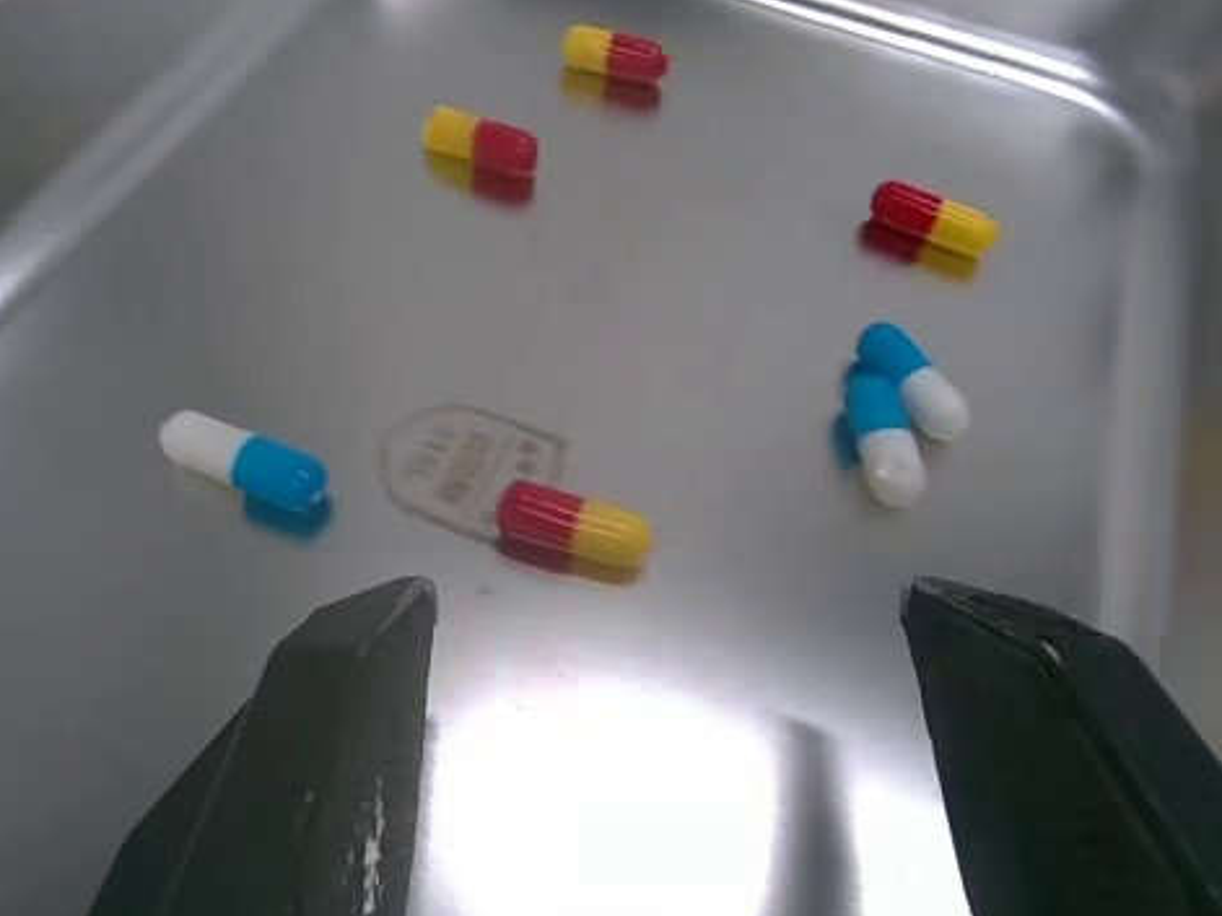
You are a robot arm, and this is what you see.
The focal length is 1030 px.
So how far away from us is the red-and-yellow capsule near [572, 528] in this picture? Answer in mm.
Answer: 133 mm
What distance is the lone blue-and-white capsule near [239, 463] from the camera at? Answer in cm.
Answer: 13.4 cm
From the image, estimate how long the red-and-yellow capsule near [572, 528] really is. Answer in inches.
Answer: 0.8 in
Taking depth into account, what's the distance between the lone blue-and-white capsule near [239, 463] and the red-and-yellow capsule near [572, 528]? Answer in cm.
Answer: 4.4 cm
